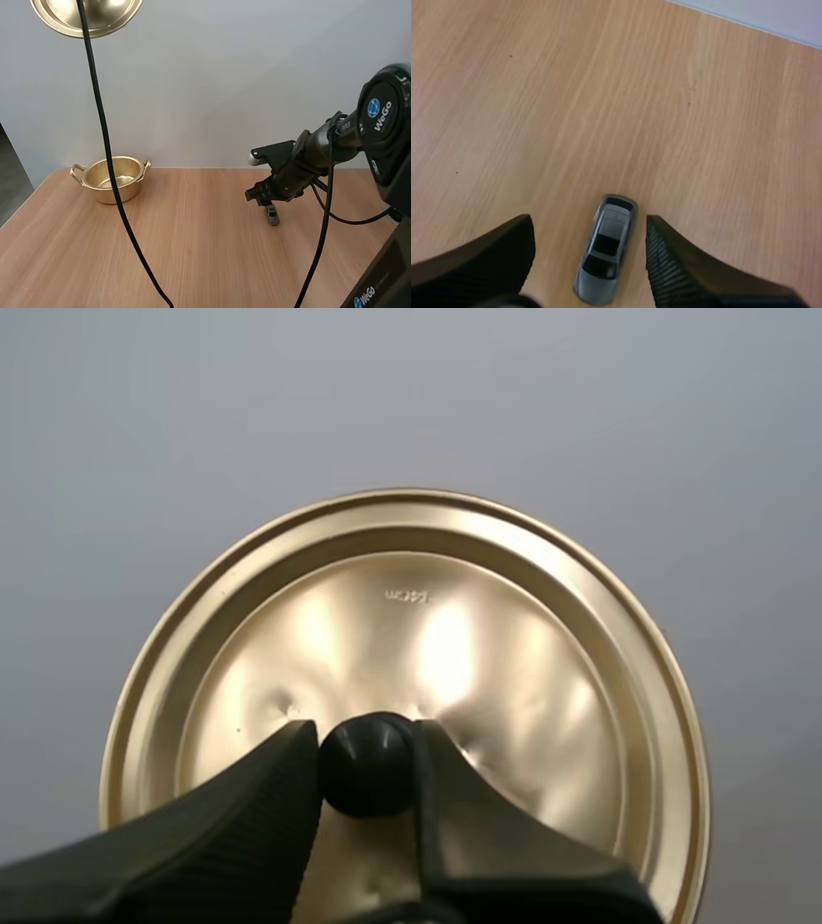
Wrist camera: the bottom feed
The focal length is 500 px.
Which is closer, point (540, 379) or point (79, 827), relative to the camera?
point (540, 379)

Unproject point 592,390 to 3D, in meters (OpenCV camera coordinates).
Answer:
(0.117, -0.154, 0.338)

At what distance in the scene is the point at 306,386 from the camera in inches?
13.27

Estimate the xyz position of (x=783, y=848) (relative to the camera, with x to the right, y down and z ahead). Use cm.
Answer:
(33.6, 21.7, 45.7)

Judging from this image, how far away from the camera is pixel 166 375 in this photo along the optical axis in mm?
328

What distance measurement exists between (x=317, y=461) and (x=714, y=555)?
0.979 ft

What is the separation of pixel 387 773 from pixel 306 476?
0.285 meters

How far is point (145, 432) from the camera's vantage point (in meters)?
0.342

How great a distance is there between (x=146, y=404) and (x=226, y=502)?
0.080m

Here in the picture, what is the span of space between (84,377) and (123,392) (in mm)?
25

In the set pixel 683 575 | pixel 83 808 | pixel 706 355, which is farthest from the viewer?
pixel 83 808

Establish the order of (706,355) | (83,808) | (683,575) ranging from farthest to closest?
(83,808)
(683,575)
(706,355)

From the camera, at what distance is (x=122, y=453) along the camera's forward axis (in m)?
0.346

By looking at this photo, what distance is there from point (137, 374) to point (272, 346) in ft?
0.296

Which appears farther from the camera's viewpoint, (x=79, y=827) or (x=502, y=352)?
(x=79, y=827)

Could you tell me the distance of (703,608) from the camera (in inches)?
15.00

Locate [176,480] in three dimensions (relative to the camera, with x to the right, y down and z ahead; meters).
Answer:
(-0.175, -0.097, 0.356)

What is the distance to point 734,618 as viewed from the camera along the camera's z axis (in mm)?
384

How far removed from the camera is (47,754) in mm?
425

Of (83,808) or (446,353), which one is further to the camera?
(83,808)

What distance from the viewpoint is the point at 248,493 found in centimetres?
36.2

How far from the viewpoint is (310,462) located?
35.6 centimetres

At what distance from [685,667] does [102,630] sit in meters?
0.459
